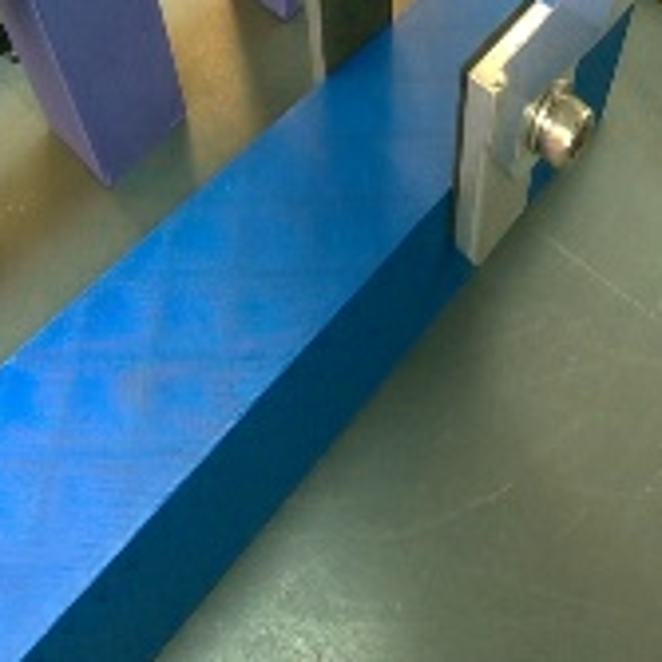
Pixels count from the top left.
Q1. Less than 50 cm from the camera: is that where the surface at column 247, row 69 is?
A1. yes

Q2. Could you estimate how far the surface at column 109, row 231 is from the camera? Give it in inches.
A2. 6.9 in

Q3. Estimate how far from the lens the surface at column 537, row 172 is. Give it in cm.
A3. 16.2 cm

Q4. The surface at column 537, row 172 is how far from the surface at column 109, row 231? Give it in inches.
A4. 4.6 in

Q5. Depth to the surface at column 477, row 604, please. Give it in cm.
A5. 12.8 cm

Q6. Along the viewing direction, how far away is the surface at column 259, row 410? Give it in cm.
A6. 11.0 cm

